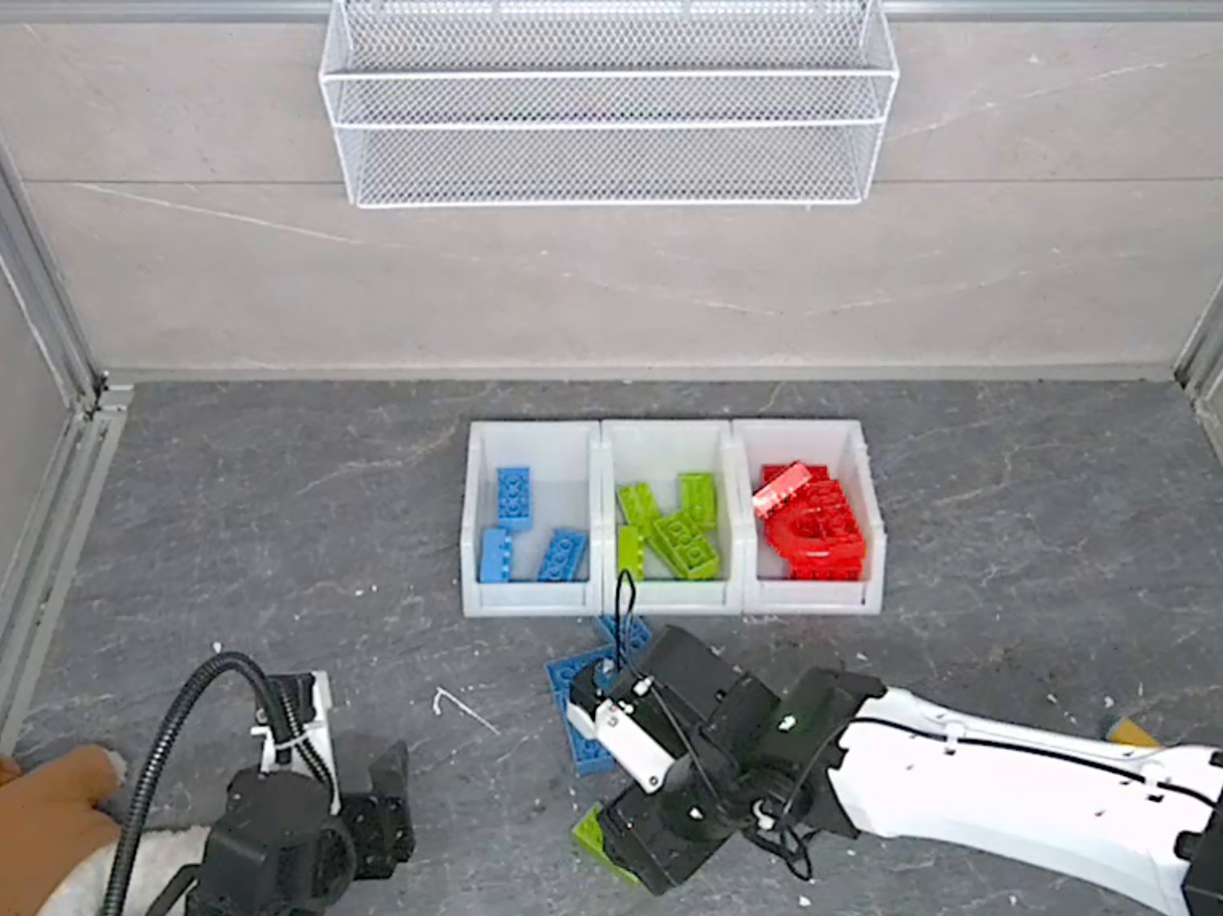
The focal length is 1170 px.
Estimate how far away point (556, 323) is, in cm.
122.4
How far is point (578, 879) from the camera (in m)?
0.895
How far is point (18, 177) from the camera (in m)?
1.084
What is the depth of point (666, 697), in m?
0.672
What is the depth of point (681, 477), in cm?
113.8
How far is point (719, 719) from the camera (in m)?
0.671
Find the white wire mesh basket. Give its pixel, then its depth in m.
(787, 114), 0.900 m
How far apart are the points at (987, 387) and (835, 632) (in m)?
0.368
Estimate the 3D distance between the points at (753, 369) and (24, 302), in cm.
74.5
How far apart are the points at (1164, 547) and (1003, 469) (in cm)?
16.1
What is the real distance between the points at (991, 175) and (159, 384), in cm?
85.9
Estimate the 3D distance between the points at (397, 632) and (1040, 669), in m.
0.563
